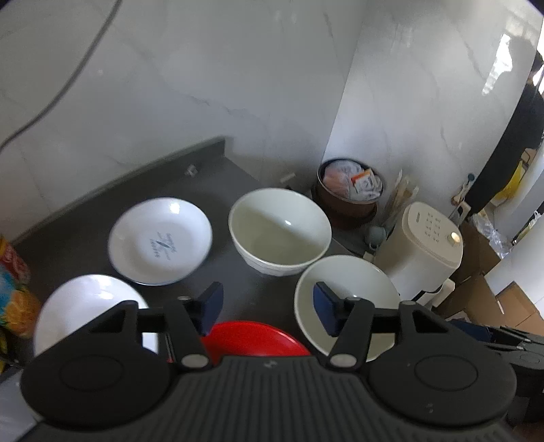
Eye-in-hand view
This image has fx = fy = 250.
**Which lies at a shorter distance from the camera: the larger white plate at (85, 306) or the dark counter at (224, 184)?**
The larger white plate is closer to the camera.

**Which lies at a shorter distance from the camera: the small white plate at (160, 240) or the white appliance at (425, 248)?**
The small white plate is closer to the camera.

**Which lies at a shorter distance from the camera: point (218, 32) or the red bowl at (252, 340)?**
The red bowl at (252, 340) is closer to the camera.

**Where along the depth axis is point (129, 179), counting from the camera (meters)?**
Roughly 0.445m.

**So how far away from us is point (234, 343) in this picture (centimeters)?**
It's roughly 27.4cm from the lens.

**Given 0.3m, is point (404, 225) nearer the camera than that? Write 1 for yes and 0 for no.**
0

